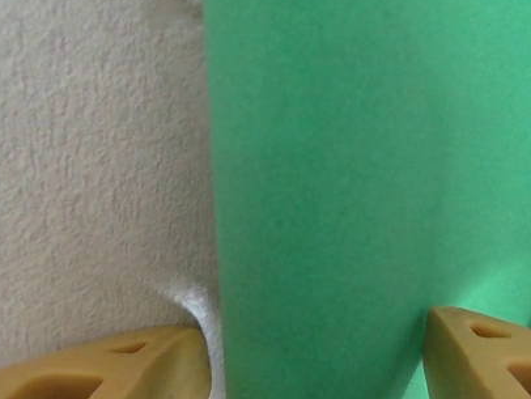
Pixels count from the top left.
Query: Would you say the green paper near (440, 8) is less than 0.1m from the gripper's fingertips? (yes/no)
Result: yes
